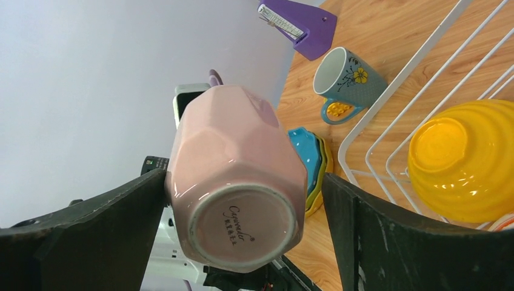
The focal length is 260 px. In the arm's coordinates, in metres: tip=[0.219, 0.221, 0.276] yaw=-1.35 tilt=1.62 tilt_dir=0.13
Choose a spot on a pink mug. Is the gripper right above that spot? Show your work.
Pink mug: pixel (236, 177)
Where the gripper would land: (506, 261)
Offset right in the image ~ 0.032 m (measured parallel to the ground, though from here the point appears left of the landing spot)
Offset up in the image ~ -0.031 m (measured parallel to the ground, though from here the point appears above the landing spot)
Image right, in the arm's axes = (cos(yaw), sin(yaw)) = (cos(-1.35), sin(-1.35)) = (0.219, -0.976)
Image up, in the arm's axes = (-sin(yaw), cos(yaw)) = (0.976, 0.219)
Move = offset right * image right + offset up * image up = 0.032 * (0.219, -0.976) + (-0.031) * (0.976, 0.219) = (-0.023, -0.038) m
New position = tip + move = (0.219, 0.221) + (-0.023, -0.038) = (0.196, 0.183) m
Length of the move = sqrt((-0.023)**2 + (-0.038)**2) = 0.044 m
Lined up (within 0.02 m)? 0.044 >= 0.02, so no
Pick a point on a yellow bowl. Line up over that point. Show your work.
Yellow bowl: pixel (461, 147)
Where the gripper would land: (506, 261)
Offset right in the image ~ 0.050 m (measured parallel to the ground, though from here the point appears left of the landing spot)
Offset up in the image ~ 0.066 m
Image right, in the arm's axes = (cos(yaw), sin(yaw)) = (cos(-1.35), sin(-1.35)) = (0.219, -0.976)
Image up, in the arm's axes = (-sin(yaw), cos(yaw)) = (0.976, 0.219)
Move = offset right * image right + offset up * image up = 0.050 * (0.219, -0.976) + 0.066 * (0.976, 0.219) = (0.075, -0.034) m
New position = tip + move = (0.219, 0.221) + (0.075, -0.034) = (0.294, 0.187) m
Length of the move = sqrt(0.075**2 + (-0.034)**2) = 0.082 m
Lined up to begin with (within 0.02 m)? 0.082 >= 0.02, so no
